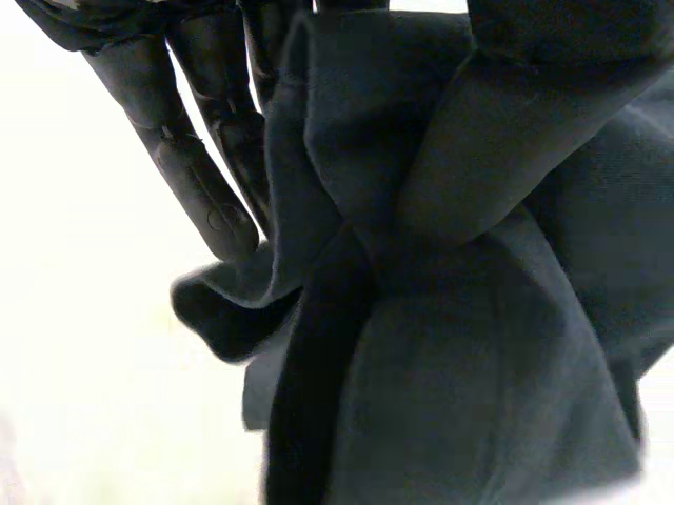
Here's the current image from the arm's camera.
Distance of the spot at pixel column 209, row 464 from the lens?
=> 0.463m
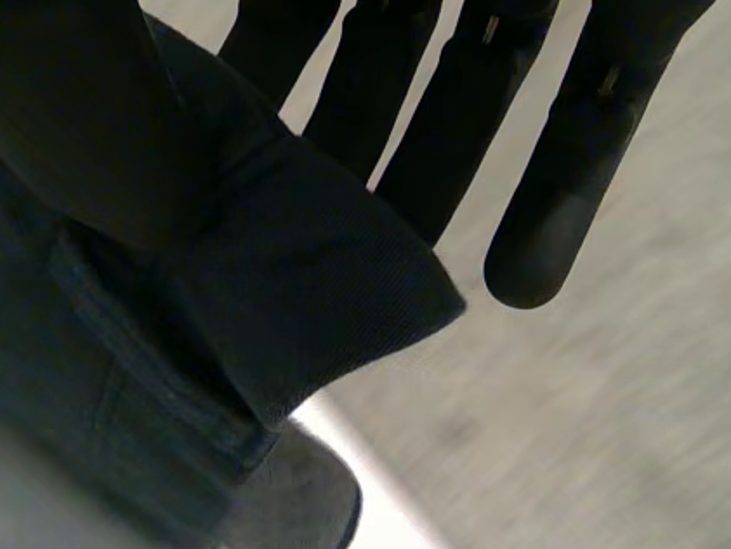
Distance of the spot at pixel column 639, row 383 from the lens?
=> 0.509m
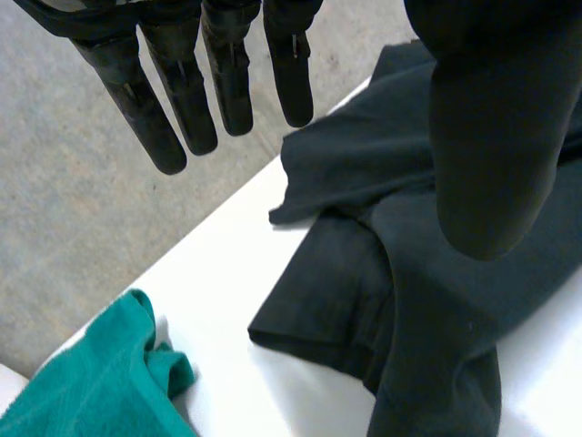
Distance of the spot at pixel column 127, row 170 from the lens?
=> 0.564m
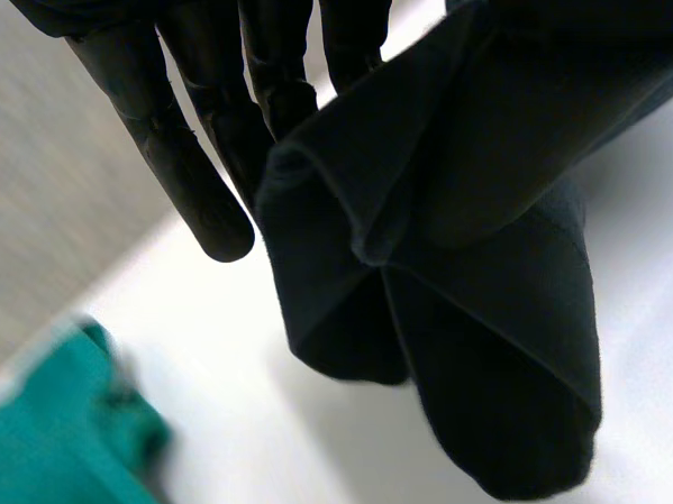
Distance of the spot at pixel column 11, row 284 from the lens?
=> 0.513m
